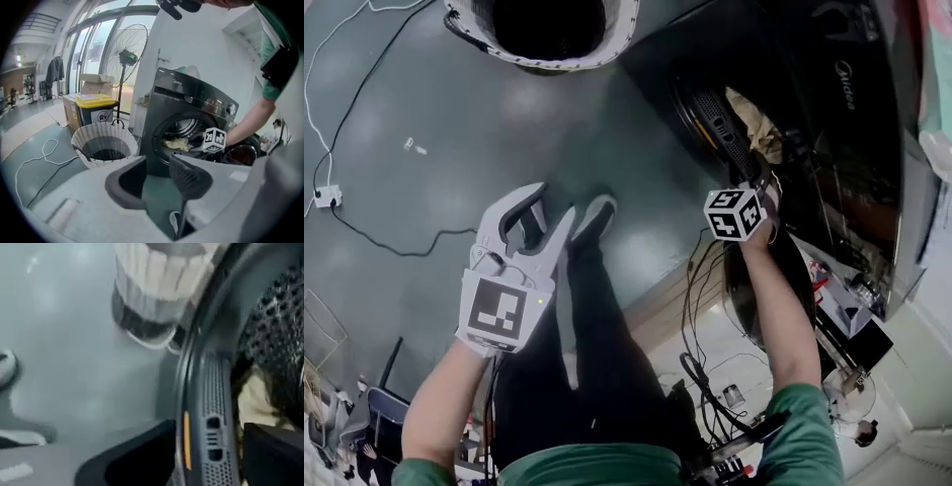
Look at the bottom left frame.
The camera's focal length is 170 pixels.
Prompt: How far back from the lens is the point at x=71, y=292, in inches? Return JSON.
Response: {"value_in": 27.6}

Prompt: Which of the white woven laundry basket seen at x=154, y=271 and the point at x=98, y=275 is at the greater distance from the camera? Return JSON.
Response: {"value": "point at x=98, y=275"}

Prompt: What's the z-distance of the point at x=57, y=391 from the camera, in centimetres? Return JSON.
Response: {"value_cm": 55.5}

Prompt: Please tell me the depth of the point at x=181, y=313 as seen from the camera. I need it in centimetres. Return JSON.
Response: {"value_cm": 52.0}

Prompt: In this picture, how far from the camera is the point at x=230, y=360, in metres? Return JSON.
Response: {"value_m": 0.295}

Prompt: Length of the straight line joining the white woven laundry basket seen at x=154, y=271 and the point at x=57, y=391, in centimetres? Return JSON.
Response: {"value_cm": 46.4}

